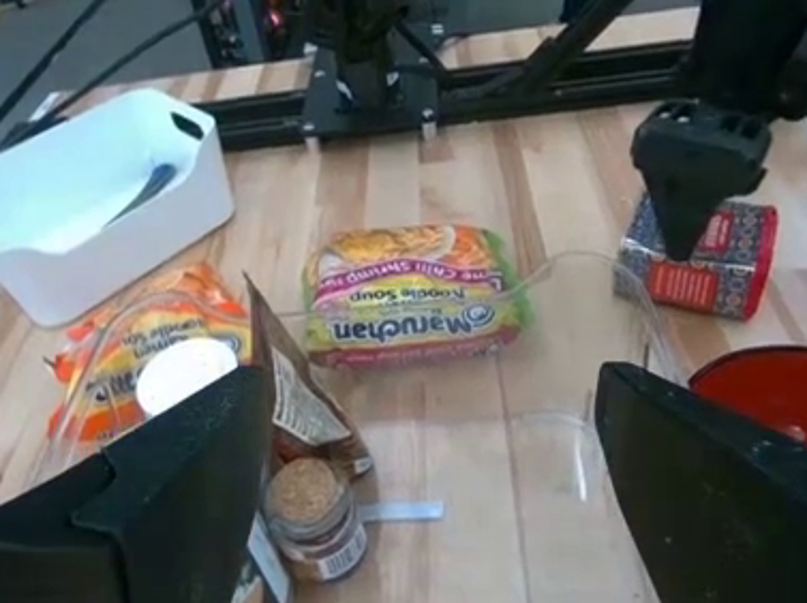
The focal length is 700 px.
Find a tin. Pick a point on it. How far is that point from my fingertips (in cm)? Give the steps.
Where the fingertips would meet: at (443, 397), depth ≈ 11.0 cm
Tin: at (698, 257), depth ≈ 40.9 cm
Forward = object depth - fingertip depth = 40.9 - 11.0 = 29.9 cm
Right of the fingertips ≈ 17.9 cm
Down from the fingertips ≈ -3.0 cm
Total distance = sqrt(forward^2 + right^2 + down^2) = sqrt(29.9^2 + 17.9^2 + (-3.0)^2) = 35.0 cm
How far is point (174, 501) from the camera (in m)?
0.068
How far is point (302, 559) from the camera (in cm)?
30.9
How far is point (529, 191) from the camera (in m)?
0.546
